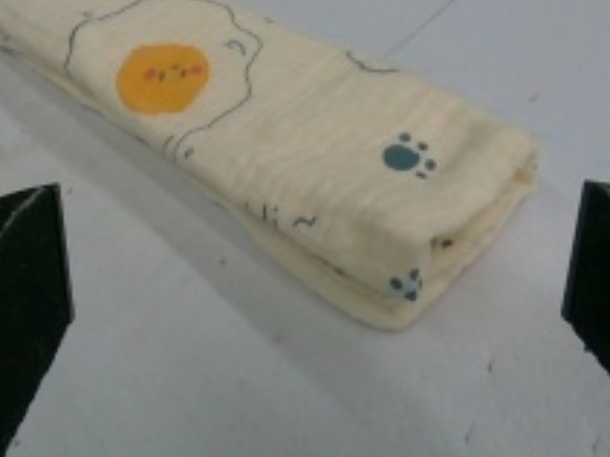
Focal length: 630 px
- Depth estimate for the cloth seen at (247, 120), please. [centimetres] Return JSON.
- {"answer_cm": 19.3}
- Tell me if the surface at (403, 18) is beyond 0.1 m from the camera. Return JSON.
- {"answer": true}
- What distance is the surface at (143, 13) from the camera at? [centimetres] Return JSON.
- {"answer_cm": 23.2}
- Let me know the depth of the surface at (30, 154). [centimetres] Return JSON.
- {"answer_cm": 23.2}
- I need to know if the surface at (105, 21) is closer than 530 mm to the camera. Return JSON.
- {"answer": true}
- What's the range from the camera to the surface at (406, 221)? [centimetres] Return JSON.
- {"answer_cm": 15.3}
